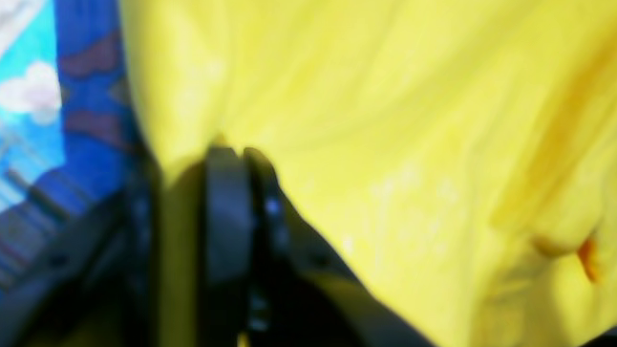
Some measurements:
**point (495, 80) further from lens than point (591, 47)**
No

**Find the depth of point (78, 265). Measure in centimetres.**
8.0 cm

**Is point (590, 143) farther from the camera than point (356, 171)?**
Yes

